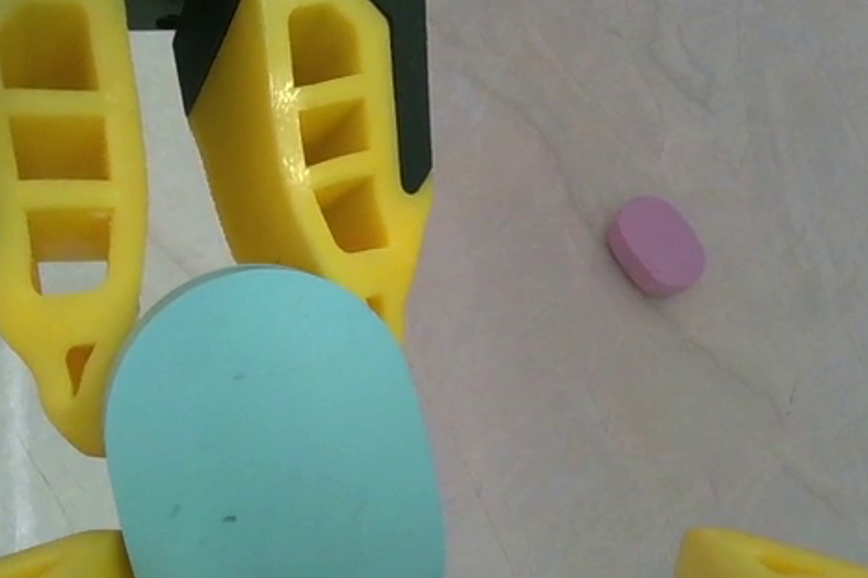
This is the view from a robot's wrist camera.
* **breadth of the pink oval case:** 0.05 m
